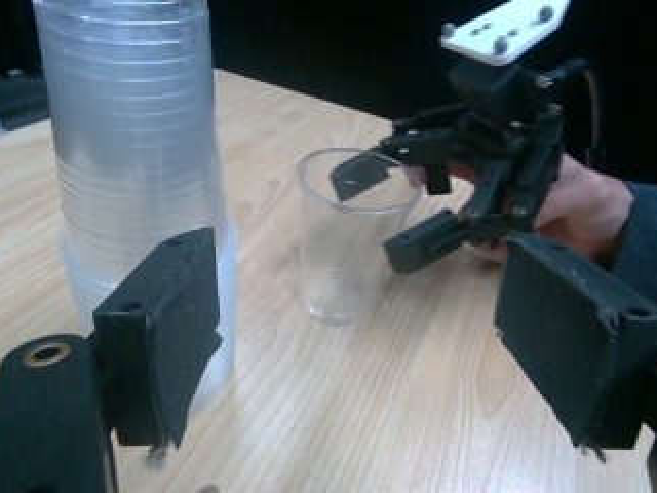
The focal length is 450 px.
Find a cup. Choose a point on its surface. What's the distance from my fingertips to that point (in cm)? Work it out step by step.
Where the fingertips would meet: pixel (356, 276), depth ≈ 11.4 cm
Cup: pixel (358, 187), depth ≈ 28.8 cm
Forward = object depth − fingertip depth = 28.8 − 11.4 = 17.4 cm
Right of the fingertips ≈ 1.6 cm
Down from the fingertips ≈ -4.6 cm
Distance = √(forward² + right² + down²) = √(17.4² + 1.6² + (-4.6)²) = 18.1 cm
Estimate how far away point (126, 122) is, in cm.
13.7
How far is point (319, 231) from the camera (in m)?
0.248
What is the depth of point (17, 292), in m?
0.272
